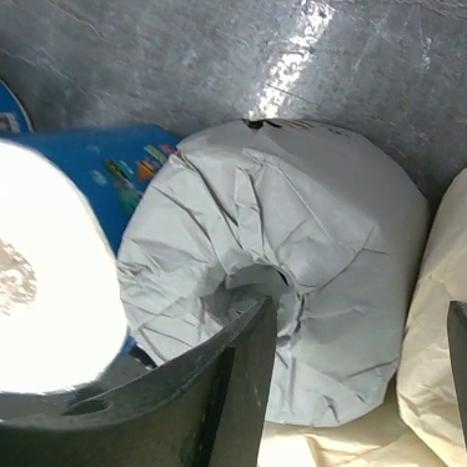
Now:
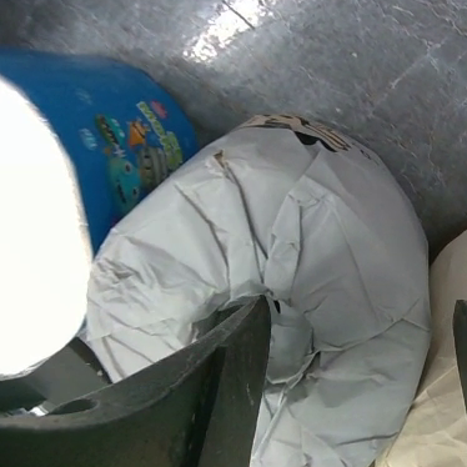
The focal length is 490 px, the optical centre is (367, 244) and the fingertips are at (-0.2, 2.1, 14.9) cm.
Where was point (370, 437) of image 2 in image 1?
[373, 367]
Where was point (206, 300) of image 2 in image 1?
[202, 274]
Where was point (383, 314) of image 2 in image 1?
[345, 248]
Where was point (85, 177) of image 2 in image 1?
[99, 207]
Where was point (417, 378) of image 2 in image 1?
[400, 304]
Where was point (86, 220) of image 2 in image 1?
[107, 239]
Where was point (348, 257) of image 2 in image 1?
[301, 206]
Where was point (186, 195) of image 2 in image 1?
[164, 192]
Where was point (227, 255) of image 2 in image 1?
[208, 232]
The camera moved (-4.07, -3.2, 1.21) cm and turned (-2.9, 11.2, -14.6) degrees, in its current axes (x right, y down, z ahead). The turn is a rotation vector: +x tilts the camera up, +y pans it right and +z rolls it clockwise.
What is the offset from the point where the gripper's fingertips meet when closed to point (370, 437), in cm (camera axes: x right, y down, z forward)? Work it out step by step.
Same point in image 1: (373, 367)
Lens distortion: small
With the camera's turn undone = (373, 367) rotated by (2.9, -11.2, 14.6) degrees = (249, 329)
Shift in x = 249 - 370 = -121 px
Pixels from centre = 249 - 367 = -118 px
Depth = (focal length * move right - pixels from centre * move ahead) / shift = (490 * (-4.07) - (-118) * 1.21) / (-121) = (-1994.3 - (-142.78)) / (-121) = -1851.52 / (-121) = 15.3 cm
Right of the camera = (x - centre x) * depth / focal length = (370 - 367) * 15.3 / 490 = 0.1 cm
Down from the camera = (y - centre y) * depth / focal length = (437 - 244) * 15.3 / 490 = 6.0 cm
From the fingertips = (right, down, depth) - fingertips = (0.1, 6.0, 15.3) - (-0.2, 2.1, 14.9) = (0.3, 3.9, 0.4) cm
Between the fingers? no
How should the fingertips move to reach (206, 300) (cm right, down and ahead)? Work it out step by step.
Same point in image 1: (202, 274)
Lens distortion: small
With the camera's turn undone = (202, 274) rotated by (2.9, -11.2, 14.6) degrees = (88, 192)
Shift in x = 88 - 206 = -118 px
Pixels from centre = 88 - 367 = -279 px
Depth = (focal length * move right - pixels from centre * move ahead) / shift = (490 * (-4.07) - (-279) * 1.21) / (-118) = (-1994.3 - (-337.59)) / (-118) = -1656.71 / (-118) = 14.0 cm
Right of the camera = (x - centre x) * depth / focal length = (206 - 367) * 14.0 / 490 = -4.6 cm
Down from the camera = (y - centre y) * depth / focal length = (300 - 244) * 14.0 / 490 = 1.6 cm
From the fingertips = (right, down, depth) - fingertips = (-4.6, 1.6, 14.0) - (-0.2, 2.1, 14.9) = (-4.4, -0.5, -0.9) cm
Between the fingers? maybe
